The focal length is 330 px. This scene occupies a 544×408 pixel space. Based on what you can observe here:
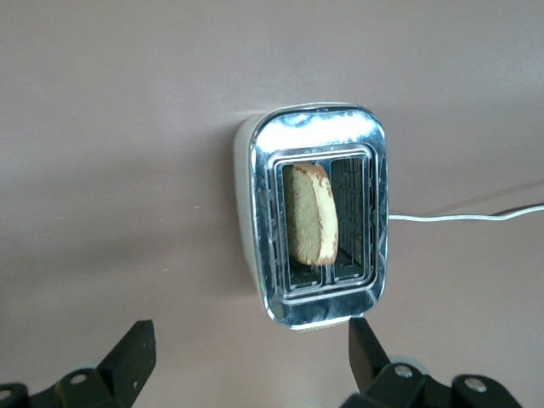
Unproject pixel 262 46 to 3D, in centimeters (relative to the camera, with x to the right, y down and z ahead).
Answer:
(-1.7, -22.8, 46.9)

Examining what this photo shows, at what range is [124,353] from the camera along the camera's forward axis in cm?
12.6

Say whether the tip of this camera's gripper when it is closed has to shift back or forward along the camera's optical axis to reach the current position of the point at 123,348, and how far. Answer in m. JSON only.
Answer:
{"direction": "back", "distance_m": 0.027}

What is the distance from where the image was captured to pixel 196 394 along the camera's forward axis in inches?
22.44

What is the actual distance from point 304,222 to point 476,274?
49.6 cm

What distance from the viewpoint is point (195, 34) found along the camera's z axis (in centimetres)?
44.8

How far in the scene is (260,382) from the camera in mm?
593

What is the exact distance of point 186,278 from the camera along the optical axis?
52.1 cm

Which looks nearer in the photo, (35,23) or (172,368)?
(35,23)

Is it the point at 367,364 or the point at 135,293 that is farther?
the point at 135,293

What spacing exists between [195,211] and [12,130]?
258 millimetres

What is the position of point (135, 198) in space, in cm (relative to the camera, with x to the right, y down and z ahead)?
(-20.2, -1.0, 47.8)

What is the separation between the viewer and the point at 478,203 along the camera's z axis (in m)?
0.609

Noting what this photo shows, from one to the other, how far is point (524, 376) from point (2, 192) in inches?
41.57

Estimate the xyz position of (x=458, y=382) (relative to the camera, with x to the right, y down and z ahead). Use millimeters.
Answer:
(56, 53, 98)

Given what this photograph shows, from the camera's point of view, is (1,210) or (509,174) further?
(509,174)

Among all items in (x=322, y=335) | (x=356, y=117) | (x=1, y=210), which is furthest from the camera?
(x=322, y=335)

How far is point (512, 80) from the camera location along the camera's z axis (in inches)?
22.37

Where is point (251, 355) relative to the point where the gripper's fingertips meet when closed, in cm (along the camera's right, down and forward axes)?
(-3.0, 20.5, 41.2)

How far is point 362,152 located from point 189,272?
1.076 ft

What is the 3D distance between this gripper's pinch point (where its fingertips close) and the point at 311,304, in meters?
0.220

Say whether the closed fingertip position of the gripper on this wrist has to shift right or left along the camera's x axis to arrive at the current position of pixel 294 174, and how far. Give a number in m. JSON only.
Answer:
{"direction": "right", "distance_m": 0.032}

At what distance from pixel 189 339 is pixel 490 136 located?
0.633 m

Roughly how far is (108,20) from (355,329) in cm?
47.7

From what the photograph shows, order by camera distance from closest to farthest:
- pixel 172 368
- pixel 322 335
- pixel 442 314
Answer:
pixel 172 368, pixel 322 335, pixel 442 314

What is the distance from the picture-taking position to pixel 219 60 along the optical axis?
46.1 cm

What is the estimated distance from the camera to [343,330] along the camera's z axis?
1.988ft
